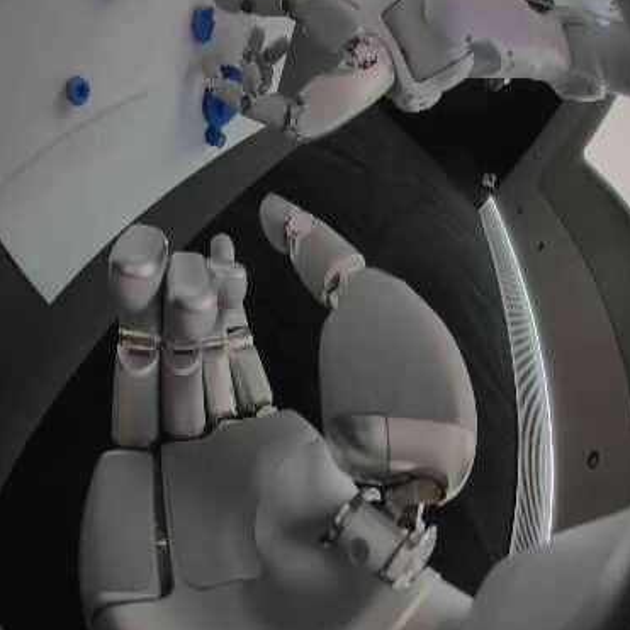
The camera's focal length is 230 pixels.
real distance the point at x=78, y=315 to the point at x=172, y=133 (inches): 8
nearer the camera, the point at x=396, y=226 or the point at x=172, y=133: point at x=172, y=133
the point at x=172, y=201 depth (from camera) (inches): 9
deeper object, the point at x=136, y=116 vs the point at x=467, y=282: point at x=467, y=282
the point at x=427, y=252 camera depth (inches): 54
